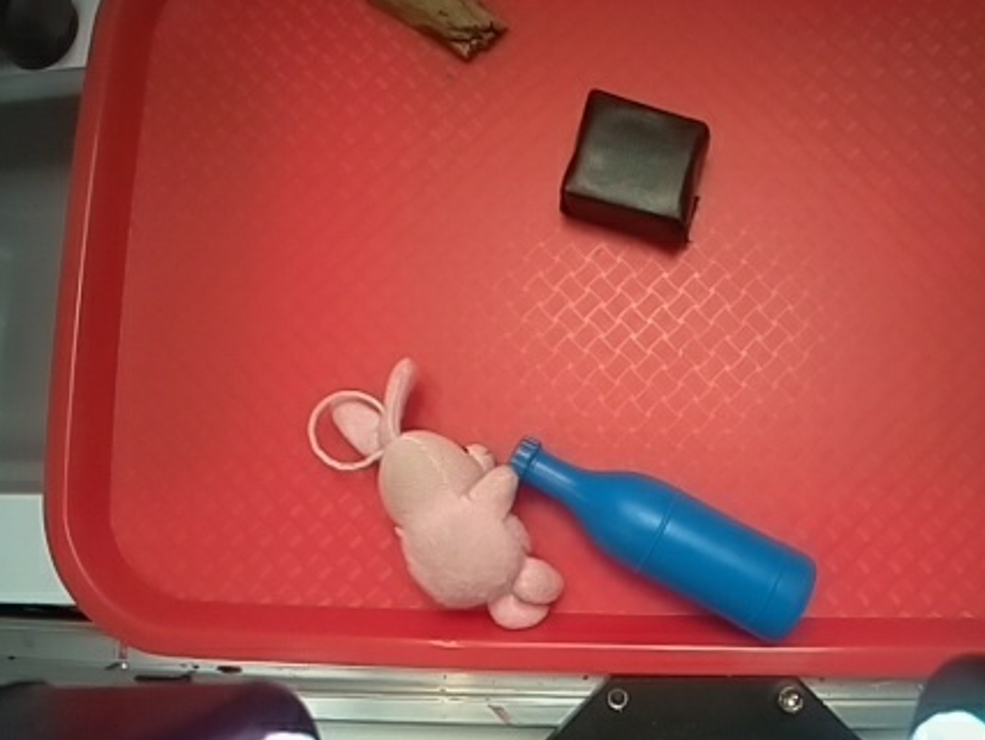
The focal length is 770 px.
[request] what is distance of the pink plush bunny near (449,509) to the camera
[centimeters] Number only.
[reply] 27.0
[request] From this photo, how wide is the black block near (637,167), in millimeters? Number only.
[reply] 47
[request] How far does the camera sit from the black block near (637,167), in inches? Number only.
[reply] 11.1
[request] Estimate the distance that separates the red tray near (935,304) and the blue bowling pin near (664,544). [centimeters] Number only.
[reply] 14.2
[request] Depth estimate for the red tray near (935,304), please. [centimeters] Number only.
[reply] 29.1
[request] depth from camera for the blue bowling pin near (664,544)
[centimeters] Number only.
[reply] 26.6
